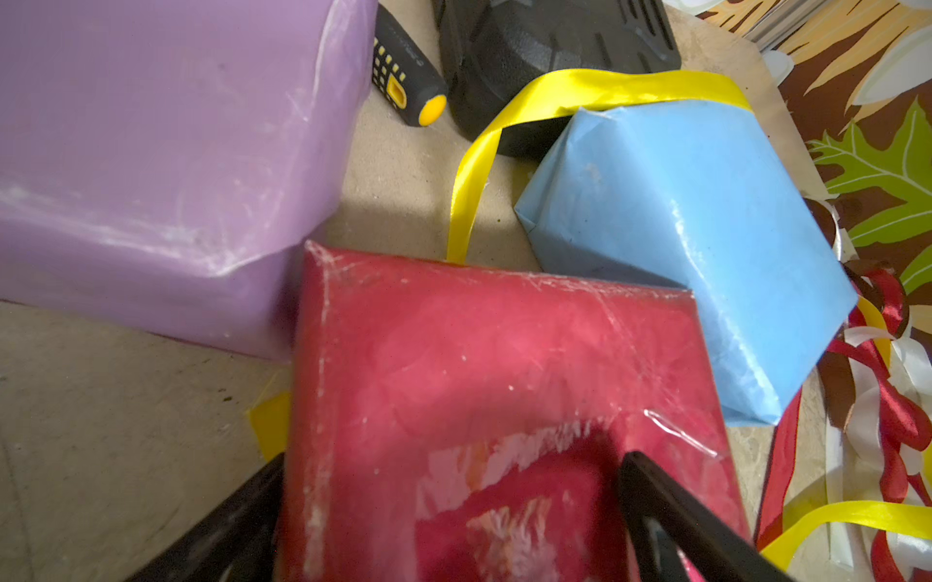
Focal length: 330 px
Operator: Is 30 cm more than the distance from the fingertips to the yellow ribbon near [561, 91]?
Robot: Yes
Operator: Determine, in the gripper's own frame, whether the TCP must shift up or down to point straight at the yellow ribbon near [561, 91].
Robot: Up
